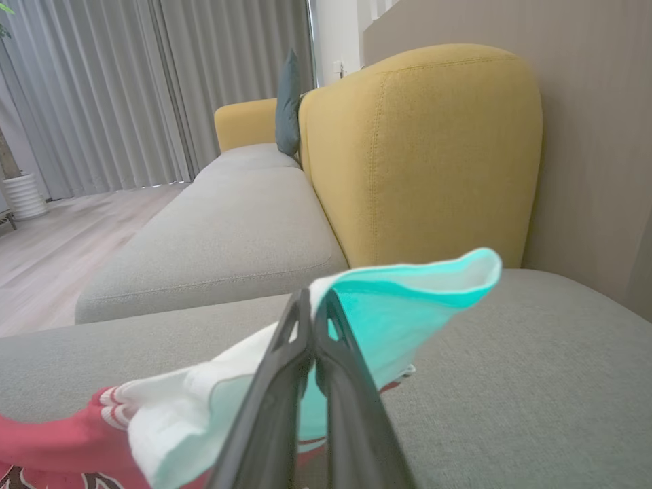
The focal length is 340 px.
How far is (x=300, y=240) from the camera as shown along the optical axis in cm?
74.3

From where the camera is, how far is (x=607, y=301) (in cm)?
42.2

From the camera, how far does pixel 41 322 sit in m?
1.177

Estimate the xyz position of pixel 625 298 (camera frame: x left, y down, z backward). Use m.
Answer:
(-0.413, 0.074, -0.462)

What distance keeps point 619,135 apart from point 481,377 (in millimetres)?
378

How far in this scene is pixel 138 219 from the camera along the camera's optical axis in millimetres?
2427

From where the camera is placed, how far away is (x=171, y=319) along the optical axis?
44.4 centimetres

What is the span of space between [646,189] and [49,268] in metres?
2.275

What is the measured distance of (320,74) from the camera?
10.872 ft

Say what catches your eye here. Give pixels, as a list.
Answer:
- band [186,401]

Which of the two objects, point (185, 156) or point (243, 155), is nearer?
point (243, 155)

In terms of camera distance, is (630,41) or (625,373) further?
(630,41)

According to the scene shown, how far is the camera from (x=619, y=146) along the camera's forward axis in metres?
0.444

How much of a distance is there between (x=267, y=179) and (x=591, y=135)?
1.056 meters

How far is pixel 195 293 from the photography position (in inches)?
24.56

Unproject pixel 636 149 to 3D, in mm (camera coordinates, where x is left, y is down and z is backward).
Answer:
(-379, -117, -421)

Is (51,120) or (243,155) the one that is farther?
(51,120)

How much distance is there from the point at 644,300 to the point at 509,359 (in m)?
0.300
